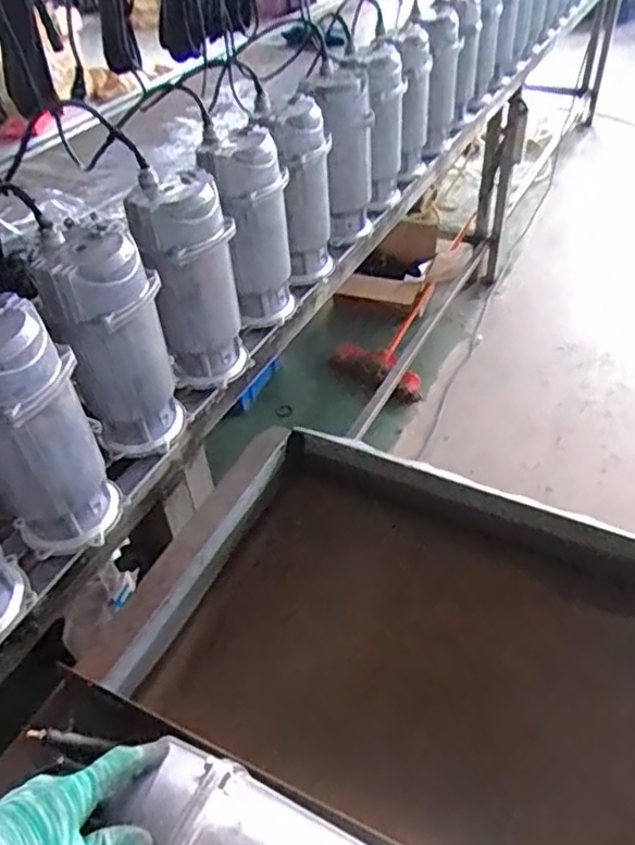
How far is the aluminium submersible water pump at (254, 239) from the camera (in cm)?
107.8
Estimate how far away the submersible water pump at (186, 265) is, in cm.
97.4
